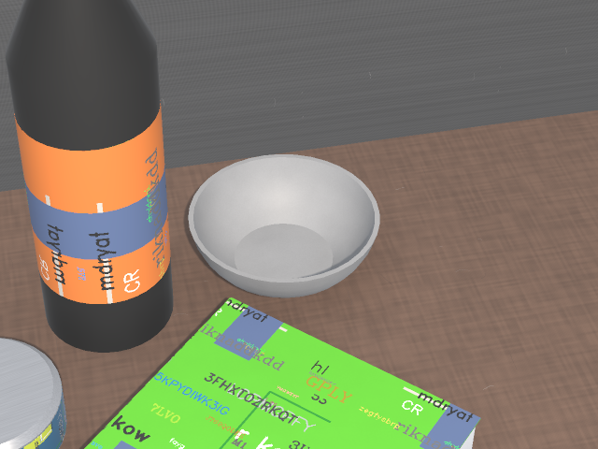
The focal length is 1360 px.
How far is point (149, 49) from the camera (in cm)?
68.0
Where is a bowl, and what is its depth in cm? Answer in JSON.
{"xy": [283, 224], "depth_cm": 86.4}
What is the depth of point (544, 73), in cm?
121.9
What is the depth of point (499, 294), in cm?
82.6
